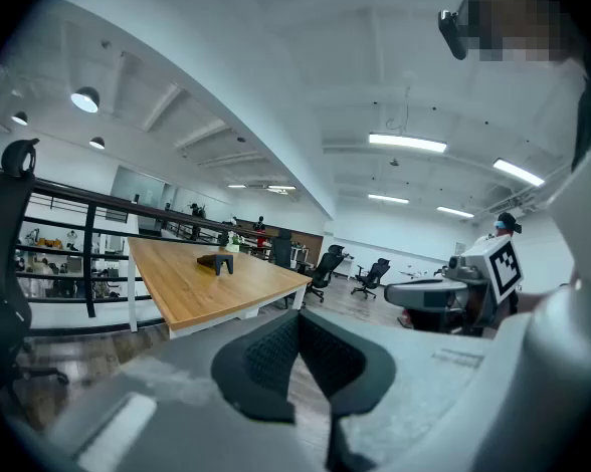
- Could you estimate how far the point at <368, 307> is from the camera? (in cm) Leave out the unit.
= 281.4
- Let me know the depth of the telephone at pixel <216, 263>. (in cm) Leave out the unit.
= 68.8
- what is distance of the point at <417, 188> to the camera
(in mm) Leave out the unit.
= 3884
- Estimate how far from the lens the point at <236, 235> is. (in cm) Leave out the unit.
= 135.7
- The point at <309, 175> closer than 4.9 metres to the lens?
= yes
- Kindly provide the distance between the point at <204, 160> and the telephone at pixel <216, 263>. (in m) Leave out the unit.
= 6.746
